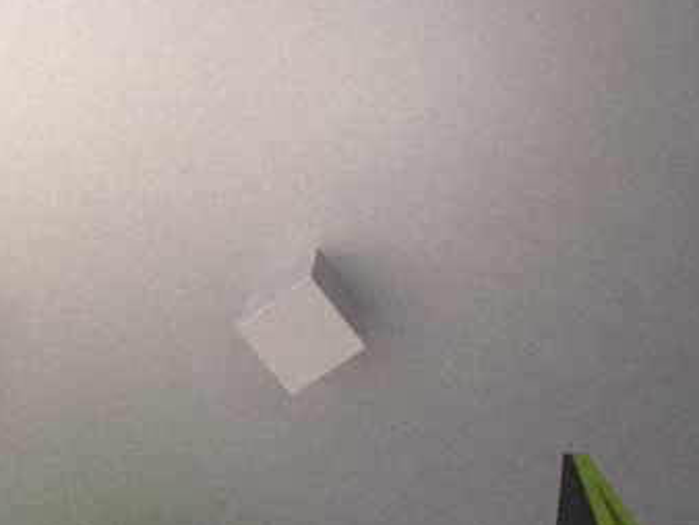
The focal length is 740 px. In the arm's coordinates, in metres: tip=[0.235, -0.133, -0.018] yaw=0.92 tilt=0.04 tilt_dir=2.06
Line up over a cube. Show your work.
Cube: at (305, 323)
Spot straight below the gripper: (299, 342)
Gap right in the image: about 0.002 m
Gap up in the image: about 0.005 m
Image right, in the arm's axes = (cos(yaw), sin(yaw)) = (cos(0.92), sin(0.92)) = (0.606, 0.796)
Image up, in the arm's axes = (-sin(yaw), cos(yaw)) = (-0.796, 0.606)
Move = gap right * image right + gap up * image up = 0.002 * (0.606, 0.796) + 0.005 * (-0.796, 0.606) = (-0.003, 0.005) m
New position = tip + move = (0.235, -0.133) + (-0.003, 0.005) = (0.232, -0.128) m
Length of the move = sqrt((-0.003)^2 + 0.005^2) = 0.006 m
Lined up already (within 0.02 m)? 0.006 < 0.02, so yes
